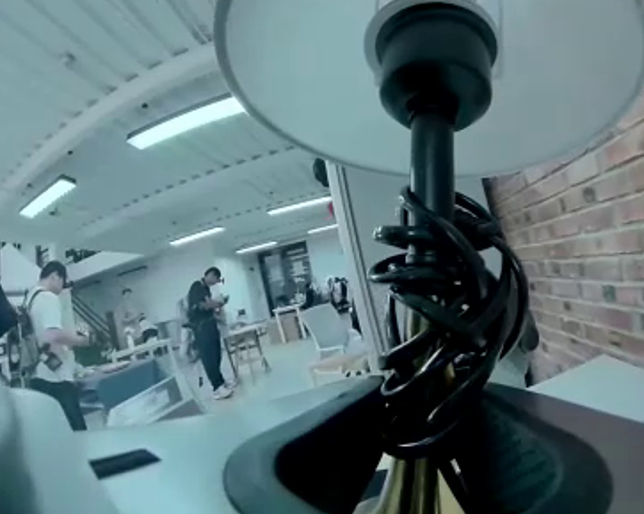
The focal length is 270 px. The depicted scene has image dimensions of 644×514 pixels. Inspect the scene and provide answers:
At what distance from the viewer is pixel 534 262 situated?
679mm

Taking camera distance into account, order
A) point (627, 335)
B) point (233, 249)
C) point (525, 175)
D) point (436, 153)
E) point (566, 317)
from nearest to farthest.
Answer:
point (436, 153)
point (627, 335)
point (566, 317)
point (525, 175)
point (233, 249)

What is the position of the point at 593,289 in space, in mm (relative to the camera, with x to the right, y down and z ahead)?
(622, 87, 418)

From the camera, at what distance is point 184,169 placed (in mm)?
3491

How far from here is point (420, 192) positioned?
0.09 meters

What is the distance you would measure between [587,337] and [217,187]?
4.37 m

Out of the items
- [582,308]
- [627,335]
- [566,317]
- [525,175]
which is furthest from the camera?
[525,175]

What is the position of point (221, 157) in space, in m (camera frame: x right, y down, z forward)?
(-1.294, -1.202, 3.370)

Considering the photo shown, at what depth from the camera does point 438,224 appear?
85mm

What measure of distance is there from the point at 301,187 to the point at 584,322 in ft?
13.71

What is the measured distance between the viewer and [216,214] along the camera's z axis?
4669 mm

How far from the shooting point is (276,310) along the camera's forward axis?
438.3cm

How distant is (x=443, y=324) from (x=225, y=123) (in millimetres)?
3224

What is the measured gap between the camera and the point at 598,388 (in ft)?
1.04

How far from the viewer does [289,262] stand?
173.59 inches

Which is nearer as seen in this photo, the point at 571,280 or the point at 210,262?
the point at 571,280

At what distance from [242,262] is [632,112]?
15.574 ft

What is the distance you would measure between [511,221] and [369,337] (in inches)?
25.74

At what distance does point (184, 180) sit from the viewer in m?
3.75

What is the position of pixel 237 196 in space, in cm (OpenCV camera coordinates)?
(-136.0, -93.3, 439.4)

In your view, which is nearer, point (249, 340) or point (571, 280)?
point (571, 280)

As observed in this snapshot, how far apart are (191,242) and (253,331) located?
191.4 centimetres

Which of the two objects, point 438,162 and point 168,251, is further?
point 168,251
